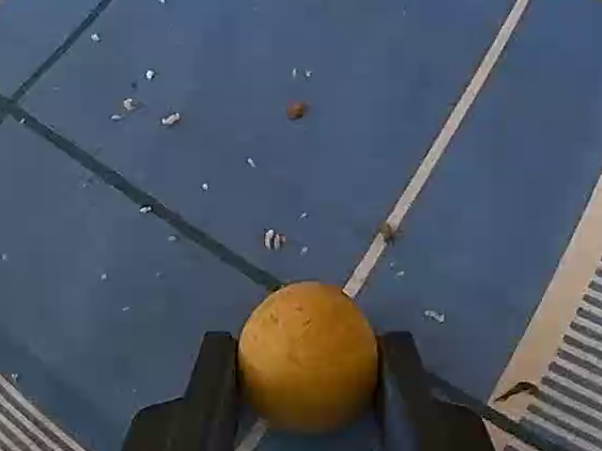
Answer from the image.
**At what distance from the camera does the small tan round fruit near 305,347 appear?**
Roughly 10.8 cm.

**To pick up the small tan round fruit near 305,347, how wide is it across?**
Somewhere near 2.4 cm.

